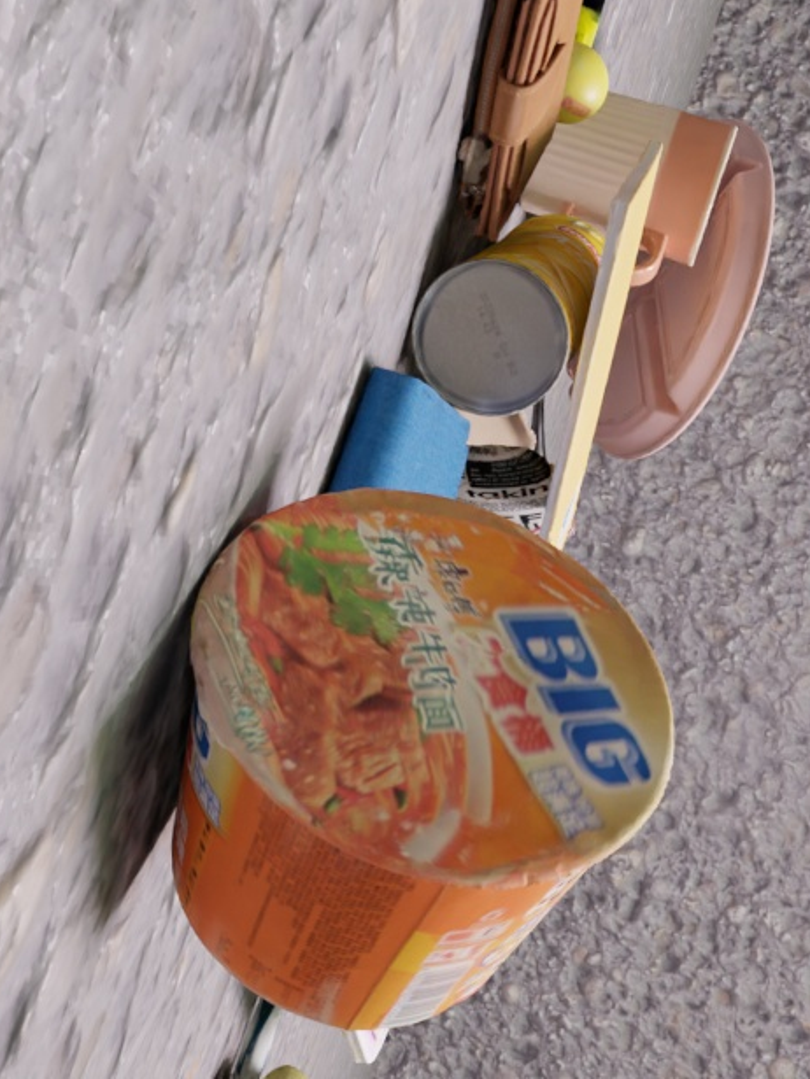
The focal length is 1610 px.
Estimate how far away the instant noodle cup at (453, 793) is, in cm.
51.3
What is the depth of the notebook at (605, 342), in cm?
76.8
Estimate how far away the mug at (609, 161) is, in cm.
91.7
